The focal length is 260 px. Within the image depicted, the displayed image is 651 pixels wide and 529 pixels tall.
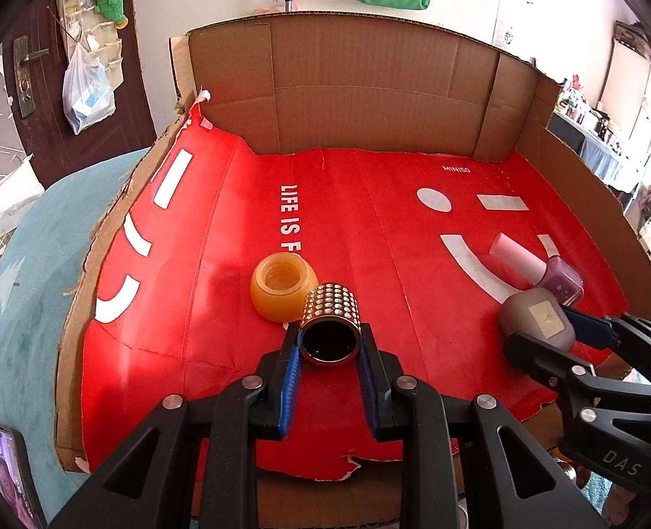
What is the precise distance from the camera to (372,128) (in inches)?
8.94

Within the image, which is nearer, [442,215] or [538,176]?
[442,215]

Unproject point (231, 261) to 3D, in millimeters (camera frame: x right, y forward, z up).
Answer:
(-55, 149, 2)

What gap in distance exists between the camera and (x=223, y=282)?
13.7 cm

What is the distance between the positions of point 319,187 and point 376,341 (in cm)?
13.0

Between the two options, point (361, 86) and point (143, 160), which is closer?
point (143, 160)

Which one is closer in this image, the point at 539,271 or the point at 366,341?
the point at 366,341

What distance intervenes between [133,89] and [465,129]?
4.267 feet

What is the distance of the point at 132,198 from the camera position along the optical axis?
0.348 ft

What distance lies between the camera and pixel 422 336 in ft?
0.424

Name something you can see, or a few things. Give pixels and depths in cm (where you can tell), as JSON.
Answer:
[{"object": "cardboard box", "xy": [373, 231], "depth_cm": 17.5}, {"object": "phone", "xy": [12, 479]}, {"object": "gold studded tube", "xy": [330, 323]}, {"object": "compact", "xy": [537, 319], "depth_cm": 10.9}, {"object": "orange jar", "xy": [283, 286], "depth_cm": 13.1}]

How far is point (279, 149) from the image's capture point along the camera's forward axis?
235 millimetres

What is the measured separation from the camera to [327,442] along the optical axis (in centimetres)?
9.4

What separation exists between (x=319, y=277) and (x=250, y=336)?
2.01 inches

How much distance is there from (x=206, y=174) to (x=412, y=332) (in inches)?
6.73

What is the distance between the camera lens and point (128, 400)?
0.076 m

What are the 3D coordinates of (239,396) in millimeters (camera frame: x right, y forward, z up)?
(-26, 70, -40)

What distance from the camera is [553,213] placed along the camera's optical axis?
0.195m
